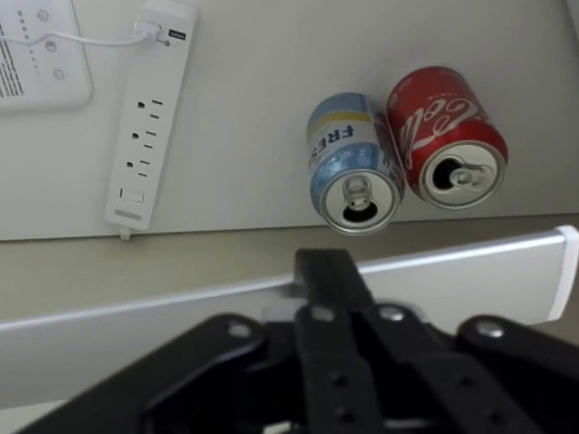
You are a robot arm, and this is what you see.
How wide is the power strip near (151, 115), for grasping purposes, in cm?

About 4.4 cm.

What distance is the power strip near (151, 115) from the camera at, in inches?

About 19.3 in.

